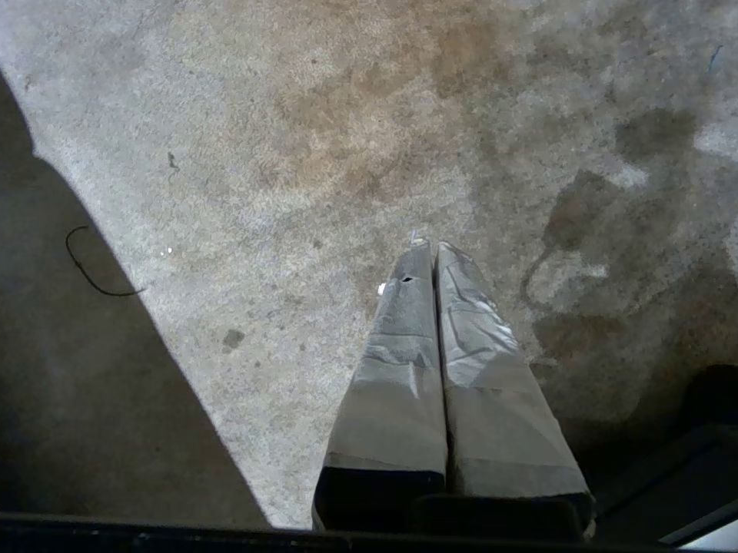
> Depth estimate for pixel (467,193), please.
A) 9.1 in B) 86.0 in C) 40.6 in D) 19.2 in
D) 19.2 in
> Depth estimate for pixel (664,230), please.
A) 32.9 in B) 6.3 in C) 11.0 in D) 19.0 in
D) 19.0 in
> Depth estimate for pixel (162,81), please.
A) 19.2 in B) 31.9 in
A) 19.2 in
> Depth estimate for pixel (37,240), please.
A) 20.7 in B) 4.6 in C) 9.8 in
A) 20.7 in
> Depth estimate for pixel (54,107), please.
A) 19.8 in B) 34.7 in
A) 19.8 in
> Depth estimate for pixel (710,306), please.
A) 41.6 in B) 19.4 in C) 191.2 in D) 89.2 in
B) 19.4 in
